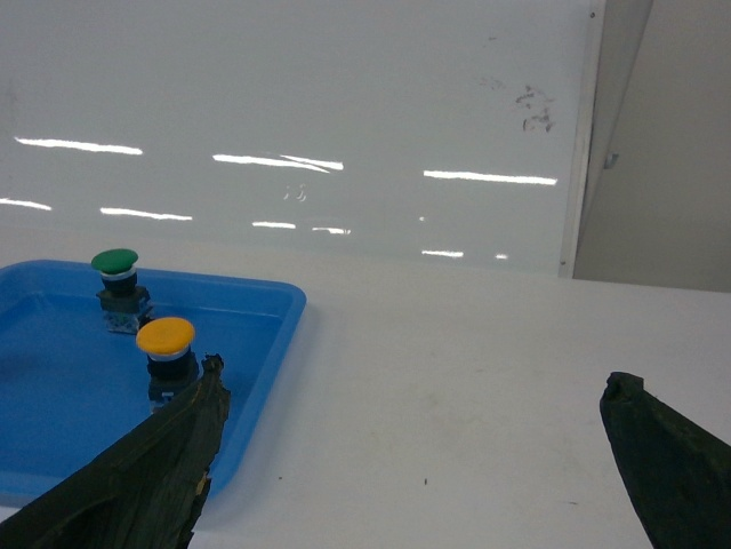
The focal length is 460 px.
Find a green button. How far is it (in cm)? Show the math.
Location: (112, 262)
Edges: (91, 261), (135, 261)
Apparent size = 135 − 91 = 44 px
Real size ≈ 3.8 cm
Distance = focal length × real size / apparent size = 460 × 3.8 / 44 = 39.7 cm
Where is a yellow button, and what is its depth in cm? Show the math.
Location: (163, 336)
Edges: (137, 335), (193, 335)
Apparent size = 193 − 137 = 56 px
Real size ≈ 3.8 cm
Distance = focal length × real size / apparent size = 460 × 3.8 / 56 = 31.2 cm
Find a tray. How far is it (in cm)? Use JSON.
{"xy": [74, 378], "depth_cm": 38.3}
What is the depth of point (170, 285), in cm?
47.5
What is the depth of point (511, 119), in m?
0.60
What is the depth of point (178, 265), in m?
0.56
